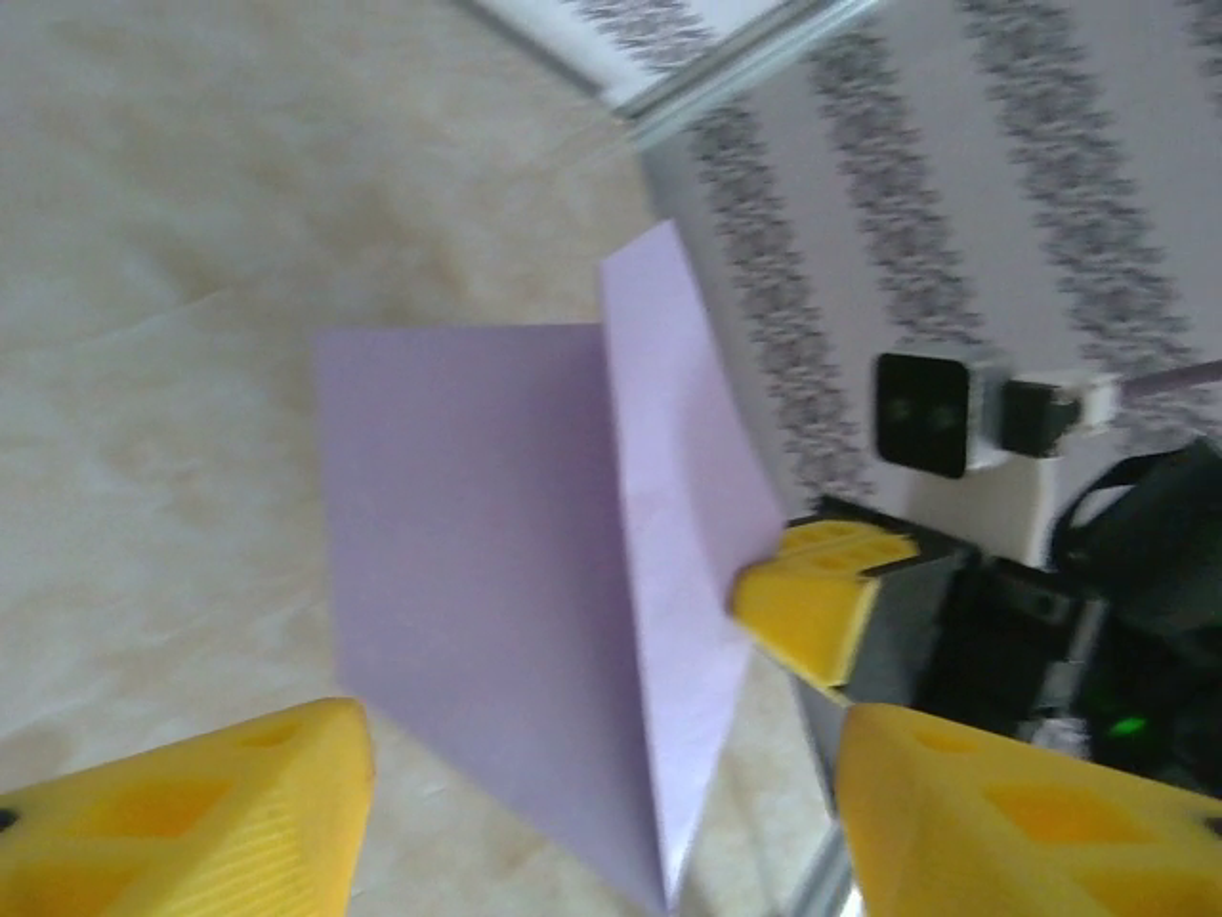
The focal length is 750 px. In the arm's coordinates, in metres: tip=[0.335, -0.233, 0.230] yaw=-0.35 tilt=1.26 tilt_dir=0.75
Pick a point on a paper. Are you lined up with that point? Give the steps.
Paper: pixel (541, 543)
Where the gripper would land if it went straight down: left of the picture
Gap right in the picture ≈ 0.076 m
Gap up in the picture ≈ 0.079 m
Picture right, in the arm's axes = (cos(yaw), sin(yaw)) = (cos(-0.35), sin(-0.35)) = (0.939, -0.343)
Picture up, in the arm's axes = (-sin(yaw), cos(yaw)) = (0.343, 0.939)
Move = gap right × picture right + gap up × picture up = 0.076 × (0.939, -0.343) + 0.079 × (0.343, 0.939) = (0.098, 0.048) m
New position = tip + move = (0.335, -0.233) + (0.098, 0.048) = (0.433, -0.185) m
Distance to move = √(0.098² + 0.048²) = 0.109 m
Lined up (within 0.02 m)? 0.109 ≥ 0.02, so no
